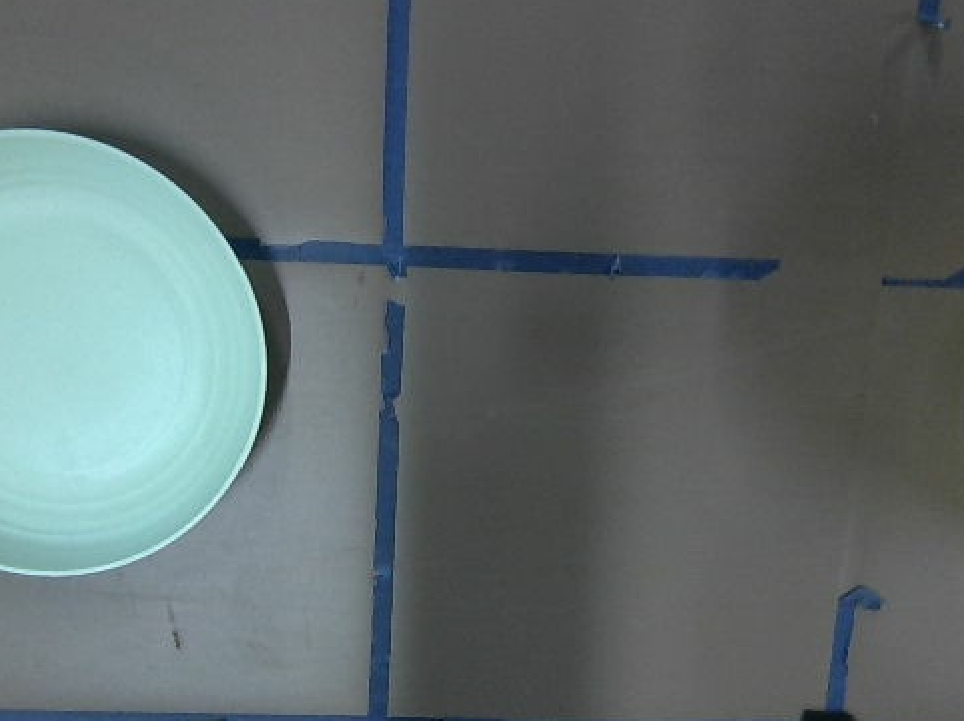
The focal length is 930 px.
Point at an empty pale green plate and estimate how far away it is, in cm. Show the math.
Position in the image: (41, 351)
Opposite edges: (40, 129), (40, 575)
Size in pixels = 575 - 129 = 446 px
True size ≈ 20.3 cm
Distance = focal length · true size / size in pixels = 930 · 20.3 / 446 = 42.3 cm
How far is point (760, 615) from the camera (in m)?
0.484
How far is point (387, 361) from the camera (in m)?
0.452
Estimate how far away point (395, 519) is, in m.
0.468
